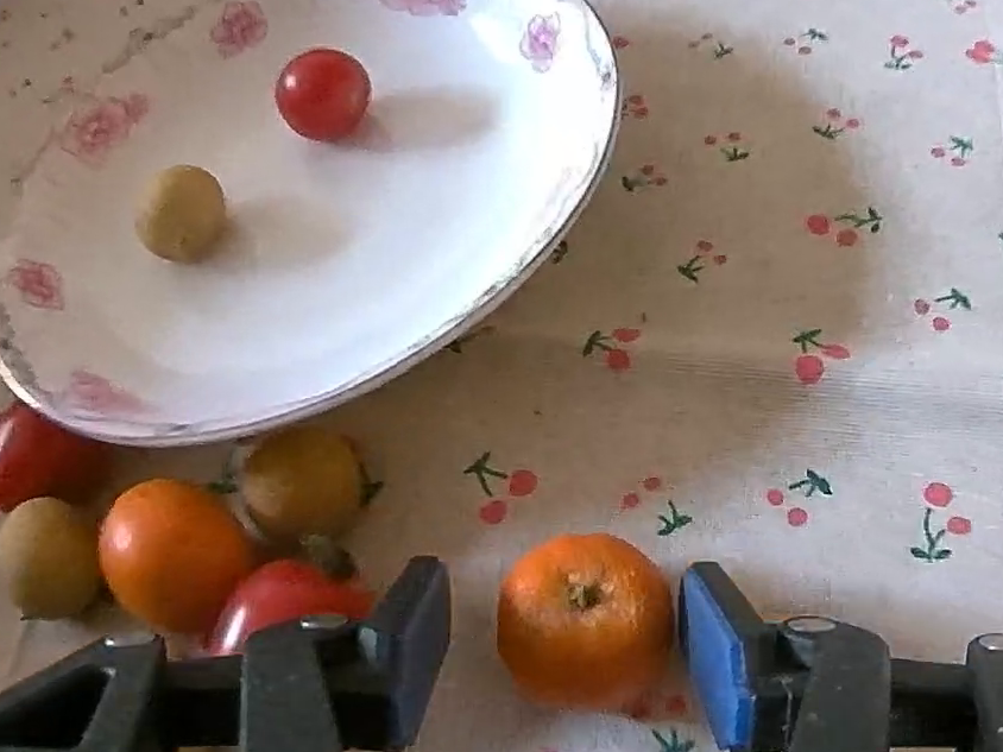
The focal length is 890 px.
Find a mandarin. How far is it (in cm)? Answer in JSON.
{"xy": [585, 619], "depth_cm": 13.3}
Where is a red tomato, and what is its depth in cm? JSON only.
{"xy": [323, 95], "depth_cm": 23.9}
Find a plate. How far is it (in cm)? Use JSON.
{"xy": [553, 214], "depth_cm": 18.9}
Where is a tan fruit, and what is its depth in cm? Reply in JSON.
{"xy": [178, 214], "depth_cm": 22.3}
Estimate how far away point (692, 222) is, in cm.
22.4
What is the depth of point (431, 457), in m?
0.199
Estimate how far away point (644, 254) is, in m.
0.220
